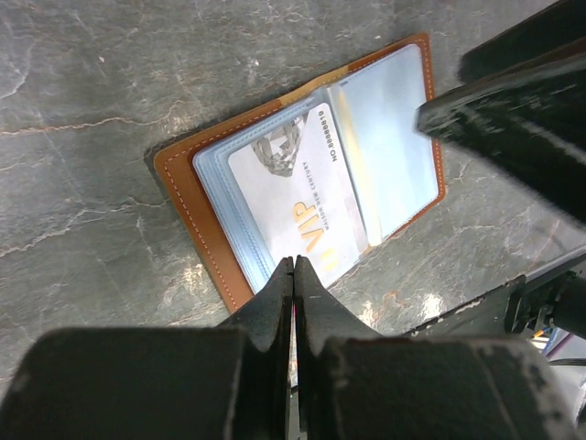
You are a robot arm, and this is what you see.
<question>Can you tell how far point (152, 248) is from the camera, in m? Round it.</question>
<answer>About 0.15 m.</answer>
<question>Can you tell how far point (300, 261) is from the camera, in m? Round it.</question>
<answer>About 0.14 m.</answer>
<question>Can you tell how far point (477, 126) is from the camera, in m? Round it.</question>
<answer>About 0.14 m.</answer>
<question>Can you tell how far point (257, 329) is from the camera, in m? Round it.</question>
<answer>About 0.08 m.</answer>
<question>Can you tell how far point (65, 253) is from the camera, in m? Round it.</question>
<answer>About 0.13 m.</answer>
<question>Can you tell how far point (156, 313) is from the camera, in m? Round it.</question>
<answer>About 0.16 m.</answer>
